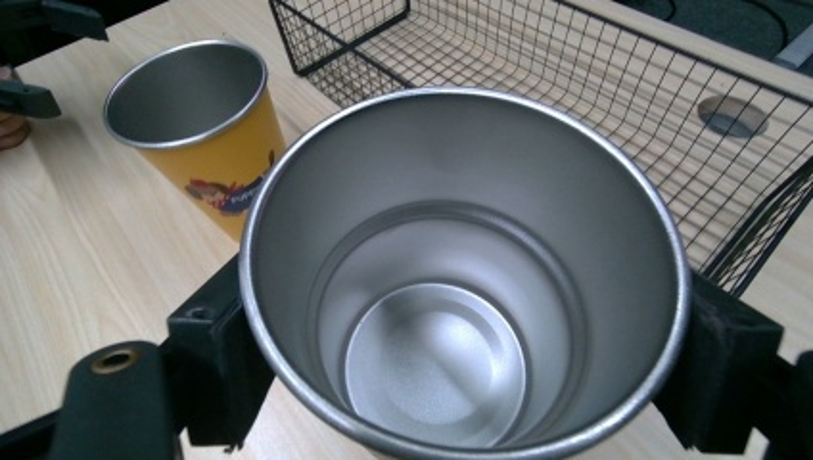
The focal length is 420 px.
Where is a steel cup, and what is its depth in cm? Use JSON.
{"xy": [461, 288], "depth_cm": 12.7}
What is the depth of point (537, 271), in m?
0.105
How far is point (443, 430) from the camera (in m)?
0.105
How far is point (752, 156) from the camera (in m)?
0.304
